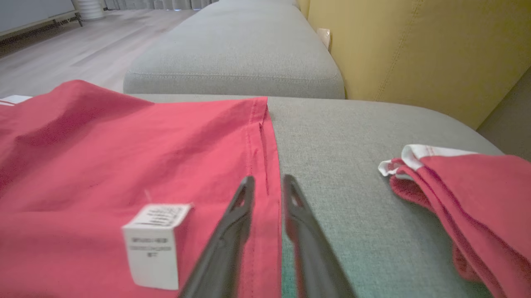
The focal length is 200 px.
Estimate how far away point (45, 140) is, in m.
0.176
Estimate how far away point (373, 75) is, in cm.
43.2
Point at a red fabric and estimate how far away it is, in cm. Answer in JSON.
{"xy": [98, 145], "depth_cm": 18.7}
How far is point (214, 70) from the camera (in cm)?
46.3
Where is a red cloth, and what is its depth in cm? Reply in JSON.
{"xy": [474, 189], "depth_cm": 12.8}
